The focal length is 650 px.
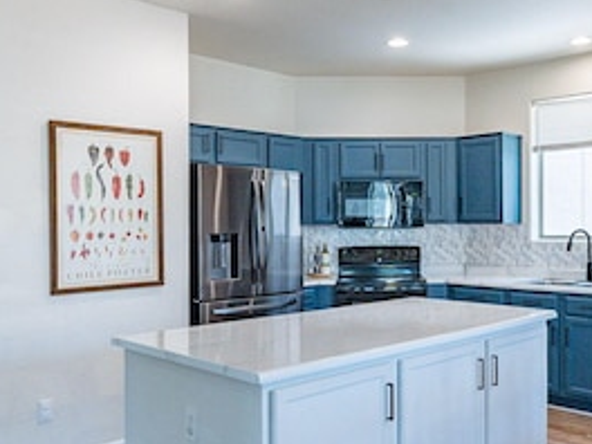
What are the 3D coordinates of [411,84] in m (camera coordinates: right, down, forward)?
(1.12, -1.30, 6.13)

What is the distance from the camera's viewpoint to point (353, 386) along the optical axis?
2.26 m

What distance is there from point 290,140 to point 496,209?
1.91 meters

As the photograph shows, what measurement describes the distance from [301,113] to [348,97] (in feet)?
1.55

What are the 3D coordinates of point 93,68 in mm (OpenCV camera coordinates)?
(-1156, -895, 4084)

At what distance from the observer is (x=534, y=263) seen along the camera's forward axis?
5507mm

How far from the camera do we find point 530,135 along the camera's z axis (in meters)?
5.54

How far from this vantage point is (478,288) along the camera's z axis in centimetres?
512

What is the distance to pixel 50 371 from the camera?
388cm

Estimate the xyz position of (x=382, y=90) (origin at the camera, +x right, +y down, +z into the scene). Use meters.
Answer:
(0.84, -1.24, 6.16)

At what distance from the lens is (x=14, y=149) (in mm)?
3785

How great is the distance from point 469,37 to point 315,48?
1.22 m

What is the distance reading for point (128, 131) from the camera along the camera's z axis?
4.17 metres

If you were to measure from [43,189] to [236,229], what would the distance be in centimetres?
131

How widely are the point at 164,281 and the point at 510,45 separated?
122 inches

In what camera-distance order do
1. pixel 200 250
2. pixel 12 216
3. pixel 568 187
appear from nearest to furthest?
1. pixel 12 216
2. pixel 200 250
3. pixel 568 187

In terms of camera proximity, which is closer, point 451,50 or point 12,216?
point 12,216

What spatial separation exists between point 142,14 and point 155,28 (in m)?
0.11

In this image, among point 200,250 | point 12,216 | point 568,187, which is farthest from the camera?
point 568,187

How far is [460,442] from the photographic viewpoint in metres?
2.70

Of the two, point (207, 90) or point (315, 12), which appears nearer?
point (315, 12)

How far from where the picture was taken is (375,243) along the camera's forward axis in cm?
611

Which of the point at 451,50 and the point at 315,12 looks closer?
the point at 315,12
